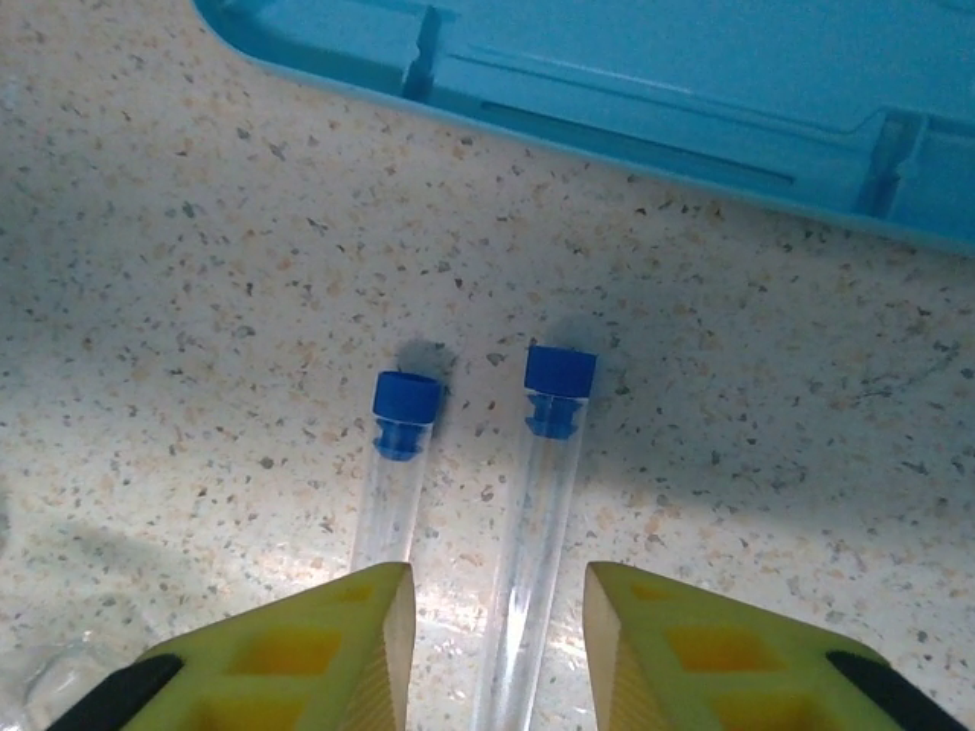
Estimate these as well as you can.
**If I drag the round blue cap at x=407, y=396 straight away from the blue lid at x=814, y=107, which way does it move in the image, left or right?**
left

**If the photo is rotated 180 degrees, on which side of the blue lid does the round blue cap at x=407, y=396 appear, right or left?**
right

